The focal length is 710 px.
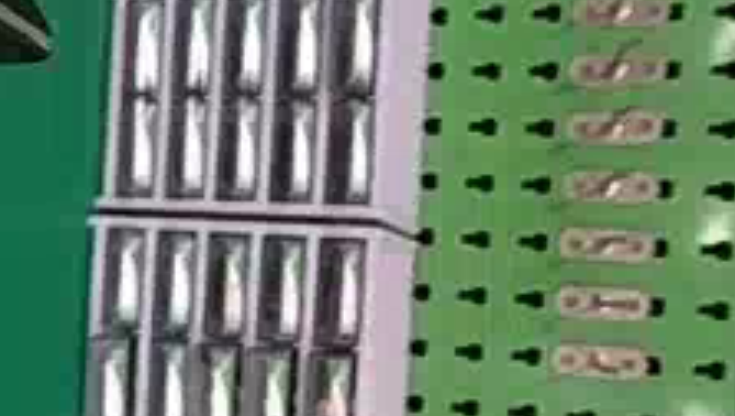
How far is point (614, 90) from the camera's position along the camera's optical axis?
23.87 inches

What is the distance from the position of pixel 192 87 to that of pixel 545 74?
303mm

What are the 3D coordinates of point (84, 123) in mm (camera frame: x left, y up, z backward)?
(206, 60, -530)

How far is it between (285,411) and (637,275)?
1.020 feet

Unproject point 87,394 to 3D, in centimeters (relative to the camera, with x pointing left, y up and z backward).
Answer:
(20.5, -13.7, -51.2)

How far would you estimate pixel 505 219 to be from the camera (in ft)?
2.016

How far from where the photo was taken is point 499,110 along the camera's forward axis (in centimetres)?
62.8

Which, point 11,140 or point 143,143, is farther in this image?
point 143,143

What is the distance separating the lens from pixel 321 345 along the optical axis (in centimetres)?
48.1

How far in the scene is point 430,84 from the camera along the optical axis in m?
0.644

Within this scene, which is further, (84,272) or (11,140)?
(84,272)

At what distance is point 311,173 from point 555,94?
0.242m

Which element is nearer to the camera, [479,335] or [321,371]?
[321,371]

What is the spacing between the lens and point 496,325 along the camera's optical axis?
60.4cm

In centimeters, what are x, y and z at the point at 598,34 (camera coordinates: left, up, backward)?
(-19.5, 14.5, -61.6)

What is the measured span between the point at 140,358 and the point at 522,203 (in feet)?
1.097

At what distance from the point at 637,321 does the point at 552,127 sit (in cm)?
18.2

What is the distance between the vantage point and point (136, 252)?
52.0 centimetres

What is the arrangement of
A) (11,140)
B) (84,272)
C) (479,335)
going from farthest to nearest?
(479,335) → (84,272) → (11,140)

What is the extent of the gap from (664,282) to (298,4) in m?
0.359

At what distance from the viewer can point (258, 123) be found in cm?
51.8

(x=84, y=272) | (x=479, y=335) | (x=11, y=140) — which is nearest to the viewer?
(x=11, y=140)

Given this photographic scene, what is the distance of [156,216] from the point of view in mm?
535
